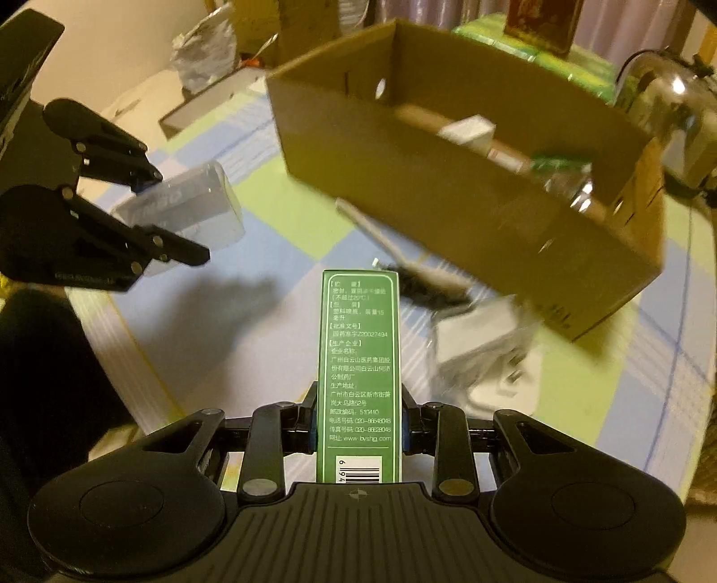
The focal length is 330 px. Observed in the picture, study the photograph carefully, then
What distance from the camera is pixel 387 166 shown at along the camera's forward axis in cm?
23.8

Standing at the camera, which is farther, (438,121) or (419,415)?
(438,121)

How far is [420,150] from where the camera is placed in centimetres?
20.5

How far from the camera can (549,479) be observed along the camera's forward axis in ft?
0.176

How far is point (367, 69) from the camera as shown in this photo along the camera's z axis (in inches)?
12.58

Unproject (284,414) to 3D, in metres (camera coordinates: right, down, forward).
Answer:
(-0.021, 0.032, 0.095)

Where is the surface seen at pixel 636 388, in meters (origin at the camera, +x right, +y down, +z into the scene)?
(0.263, 0.076, 0.226)

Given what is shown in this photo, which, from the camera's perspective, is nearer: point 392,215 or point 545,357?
point 545,357

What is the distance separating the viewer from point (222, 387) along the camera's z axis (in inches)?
9.43

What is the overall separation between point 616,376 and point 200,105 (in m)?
1.094

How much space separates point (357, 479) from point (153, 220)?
0.177 meters

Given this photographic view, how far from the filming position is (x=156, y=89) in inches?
40.48

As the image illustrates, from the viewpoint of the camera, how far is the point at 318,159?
0.284 meters

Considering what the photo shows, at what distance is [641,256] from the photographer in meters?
0.144

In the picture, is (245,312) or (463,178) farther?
(245,312)

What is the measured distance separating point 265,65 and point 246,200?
1.040 metres

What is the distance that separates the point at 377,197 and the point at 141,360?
0.825 ft
